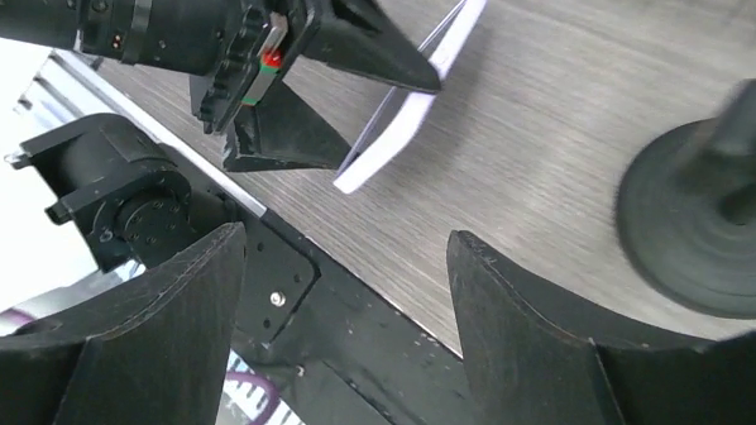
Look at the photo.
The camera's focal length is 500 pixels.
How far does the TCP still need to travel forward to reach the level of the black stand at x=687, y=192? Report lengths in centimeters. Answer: 9.0 cm
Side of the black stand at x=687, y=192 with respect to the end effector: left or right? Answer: Right
